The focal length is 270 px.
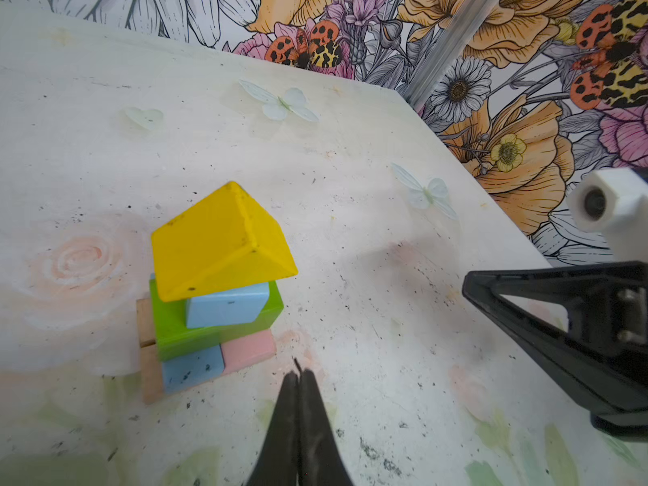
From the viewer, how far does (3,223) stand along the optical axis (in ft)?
0.50

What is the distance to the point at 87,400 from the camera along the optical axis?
0.432 feet

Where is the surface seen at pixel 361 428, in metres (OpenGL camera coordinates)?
(0.024, -0.115, -0.188)

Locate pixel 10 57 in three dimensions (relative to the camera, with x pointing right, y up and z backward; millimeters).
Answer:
(-288, 159, -220)

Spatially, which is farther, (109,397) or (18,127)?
(18,127)

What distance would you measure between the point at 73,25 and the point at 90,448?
0.40m

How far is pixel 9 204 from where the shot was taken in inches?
6.30

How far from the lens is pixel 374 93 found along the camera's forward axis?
1.807 feet

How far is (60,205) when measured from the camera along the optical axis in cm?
17.4

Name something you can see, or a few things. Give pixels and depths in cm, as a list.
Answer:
- green brick (190, 332): 11.7 cm
- pink brick (249, 351): 15.2 cm
- light blue brick (192, 369): 13.5 cm
- light blue cube (226, 309): 10.9 cm

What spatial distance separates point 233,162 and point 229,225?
207mm

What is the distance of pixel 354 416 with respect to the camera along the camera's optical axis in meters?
0.19

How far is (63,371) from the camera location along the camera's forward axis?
0.13 m

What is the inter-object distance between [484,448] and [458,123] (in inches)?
23.03

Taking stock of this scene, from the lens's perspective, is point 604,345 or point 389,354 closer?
point 604,345

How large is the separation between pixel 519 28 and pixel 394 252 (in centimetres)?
51.0

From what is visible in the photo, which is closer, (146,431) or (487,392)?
(146,431)

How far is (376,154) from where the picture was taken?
410 millimetres
